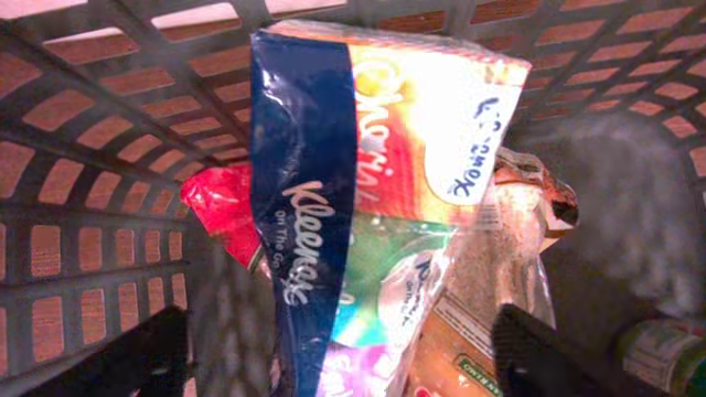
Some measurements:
the red packet near (222, 210) depth estimate	22 cm.
the red packet near (222, 210) left/right of gripper	Left.
